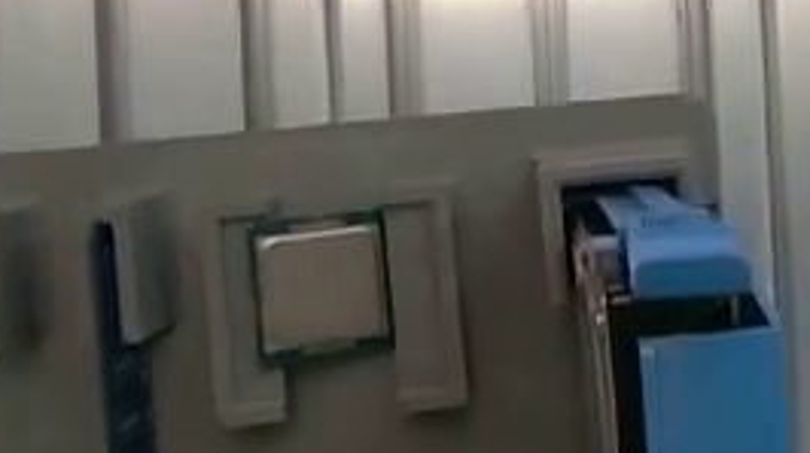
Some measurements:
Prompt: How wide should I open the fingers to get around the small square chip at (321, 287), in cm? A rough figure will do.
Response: That'd be about 3cm.

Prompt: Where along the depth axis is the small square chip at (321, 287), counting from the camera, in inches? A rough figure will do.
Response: Estimated at 12in.

